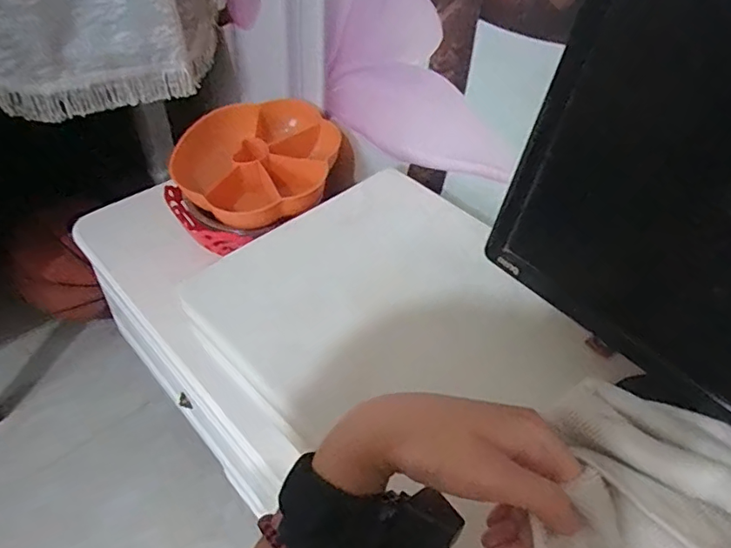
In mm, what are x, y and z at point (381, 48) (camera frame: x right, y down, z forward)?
(20, -275, 650)

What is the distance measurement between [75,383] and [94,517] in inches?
10.23

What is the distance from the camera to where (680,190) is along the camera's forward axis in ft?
1.308

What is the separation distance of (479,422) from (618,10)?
25.3 cm

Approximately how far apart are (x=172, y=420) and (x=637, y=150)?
2.813 feet

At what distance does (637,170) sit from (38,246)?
0.946 meters

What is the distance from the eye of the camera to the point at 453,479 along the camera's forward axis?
25.8 centimetres

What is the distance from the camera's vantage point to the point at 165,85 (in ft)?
2.592

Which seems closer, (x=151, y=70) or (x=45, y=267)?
(x=151, y=70)

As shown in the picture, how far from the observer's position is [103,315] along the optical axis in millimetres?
1086

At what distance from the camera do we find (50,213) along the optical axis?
89.9cm

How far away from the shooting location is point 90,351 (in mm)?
1032

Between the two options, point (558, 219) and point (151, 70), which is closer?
point (558, 219)

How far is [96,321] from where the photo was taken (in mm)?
1085

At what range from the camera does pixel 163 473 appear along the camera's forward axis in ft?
2.960

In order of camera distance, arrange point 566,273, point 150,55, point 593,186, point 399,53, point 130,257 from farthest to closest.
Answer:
1. point 130,257
2. point 150,55
3. point 399,53
4. point 566,273
5. point 593,186

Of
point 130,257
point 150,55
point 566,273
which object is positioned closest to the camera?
point 566,273

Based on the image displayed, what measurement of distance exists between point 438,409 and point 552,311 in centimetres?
29.1

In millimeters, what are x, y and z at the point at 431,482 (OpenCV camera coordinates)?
(32, 102, 262)

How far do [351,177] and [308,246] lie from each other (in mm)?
187

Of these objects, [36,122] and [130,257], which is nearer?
[36,122]

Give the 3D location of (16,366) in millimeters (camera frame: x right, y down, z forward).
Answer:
(-710, 189, 1088)

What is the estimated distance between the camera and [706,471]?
26.2 centimetres
